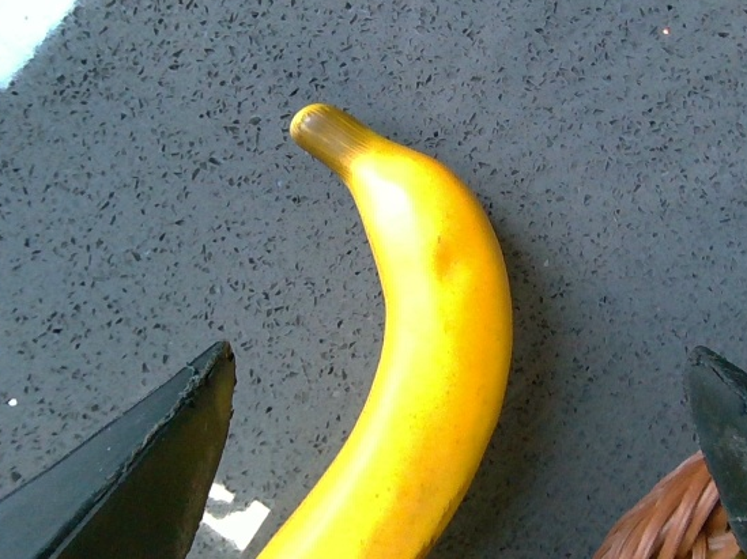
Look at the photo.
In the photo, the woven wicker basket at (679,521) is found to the right of the gripper.
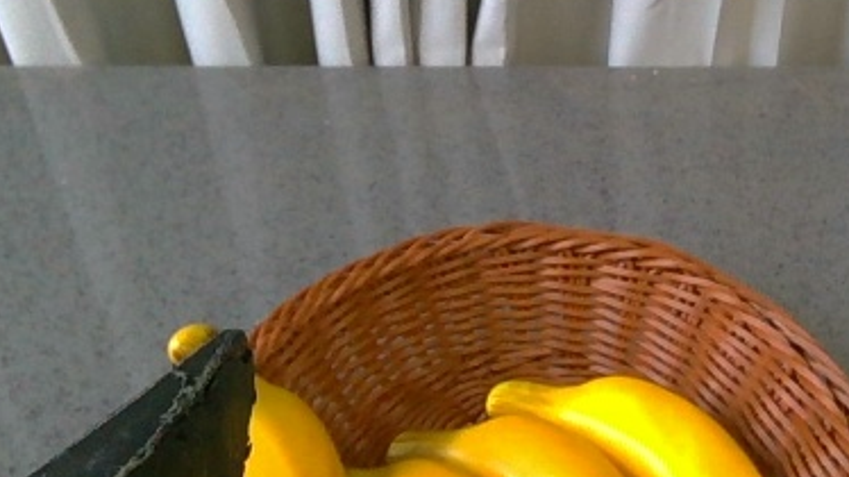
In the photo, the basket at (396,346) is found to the left of the gripper.
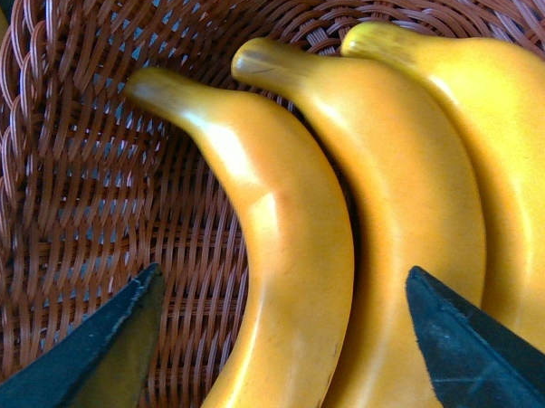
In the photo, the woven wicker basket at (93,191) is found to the left of the gripper.
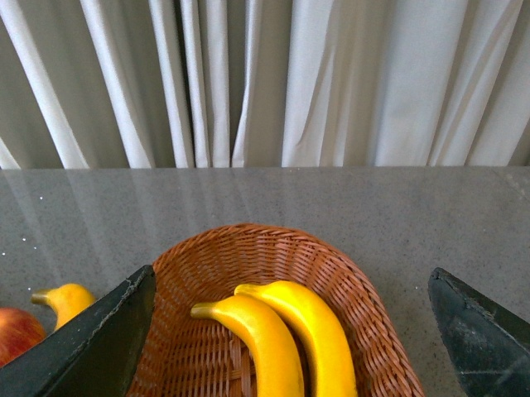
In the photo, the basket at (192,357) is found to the left of the gripper.
